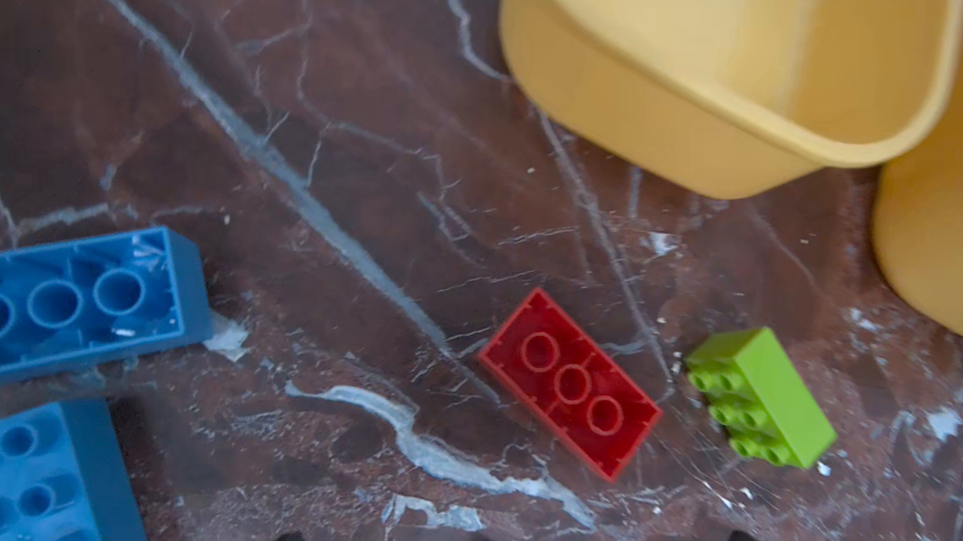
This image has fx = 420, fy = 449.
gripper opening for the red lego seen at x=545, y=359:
33mm
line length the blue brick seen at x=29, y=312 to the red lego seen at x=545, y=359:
158mm
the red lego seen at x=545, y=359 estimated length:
64mm
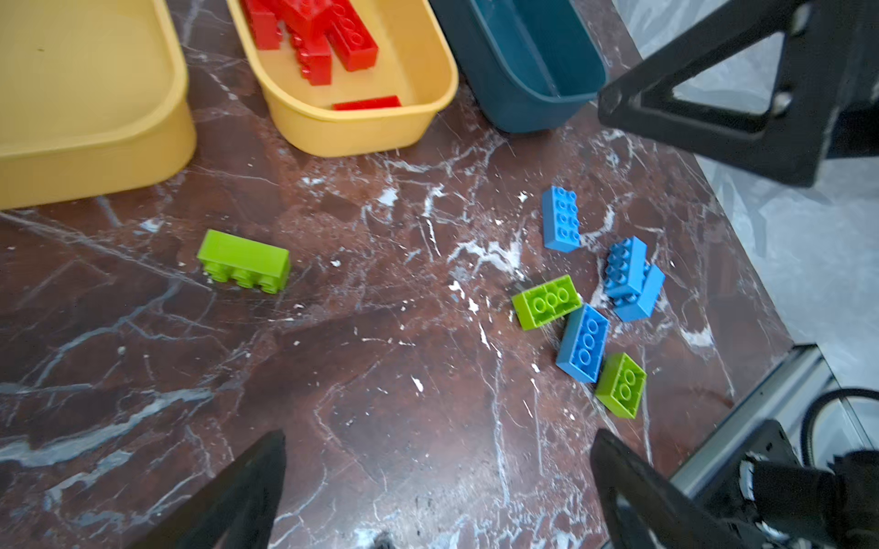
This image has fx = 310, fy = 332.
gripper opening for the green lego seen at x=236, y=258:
28mm
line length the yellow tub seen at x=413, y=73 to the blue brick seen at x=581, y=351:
308mm
